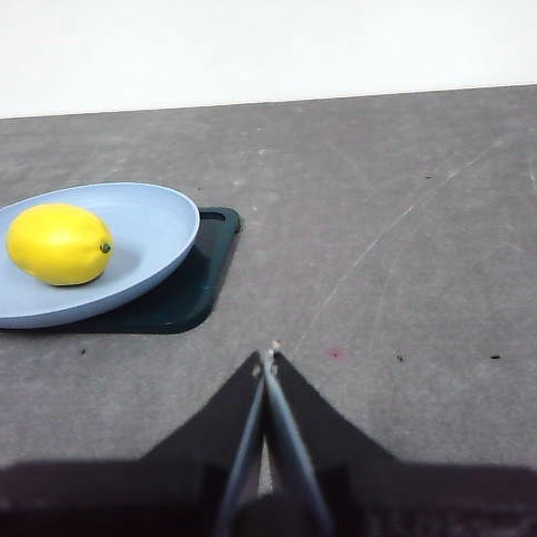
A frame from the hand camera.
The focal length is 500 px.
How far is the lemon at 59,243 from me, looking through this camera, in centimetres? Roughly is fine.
I'd estimate 34 cm.

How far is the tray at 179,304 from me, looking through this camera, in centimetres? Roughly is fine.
I'd estimate 34 cm.

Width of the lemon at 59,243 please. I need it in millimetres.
72 mm, roughly.

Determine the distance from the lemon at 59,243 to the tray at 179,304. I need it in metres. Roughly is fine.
0.09 m

